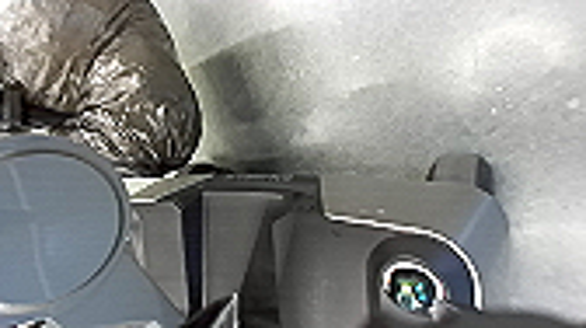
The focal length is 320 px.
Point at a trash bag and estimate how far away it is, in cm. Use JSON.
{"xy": [88, 50], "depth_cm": 48.0}
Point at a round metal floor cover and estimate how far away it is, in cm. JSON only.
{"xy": [64, 204], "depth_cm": 24.7}
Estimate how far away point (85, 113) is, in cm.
49.8
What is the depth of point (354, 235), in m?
0.337
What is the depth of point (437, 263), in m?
0.283
